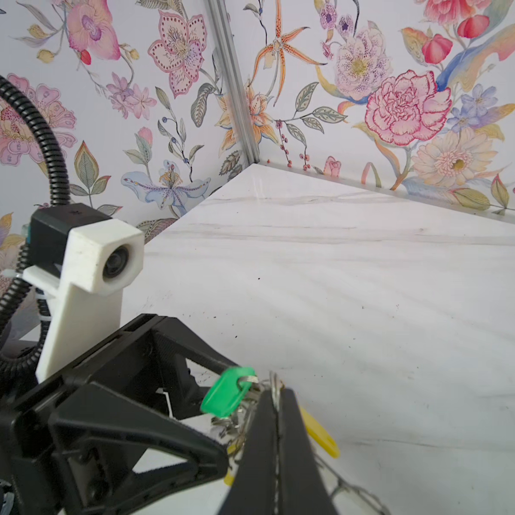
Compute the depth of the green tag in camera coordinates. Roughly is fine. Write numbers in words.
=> One hundred fifty-five millimetres.
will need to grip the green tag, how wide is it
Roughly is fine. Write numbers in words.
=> Eighteen millimetres.
